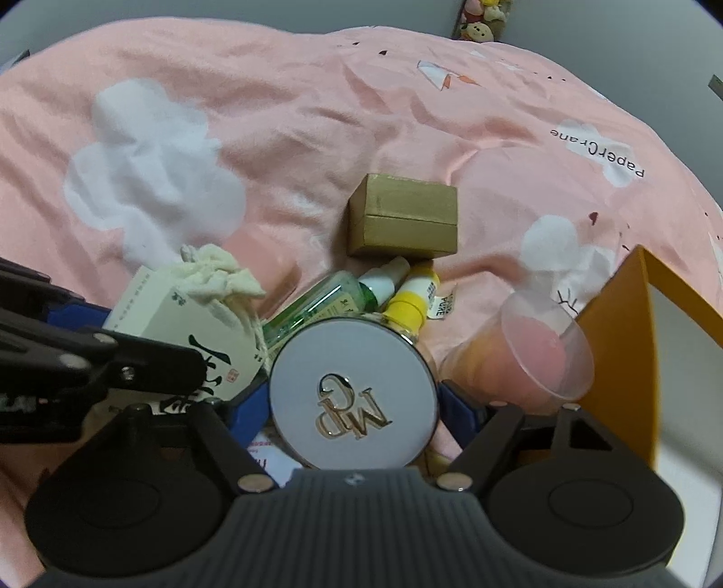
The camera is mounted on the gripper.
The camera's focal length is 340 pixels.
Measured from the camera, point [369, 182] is 182 mm away.
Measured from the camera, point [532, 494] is 47 mm away.
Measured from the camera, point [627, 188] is 348 mm away.
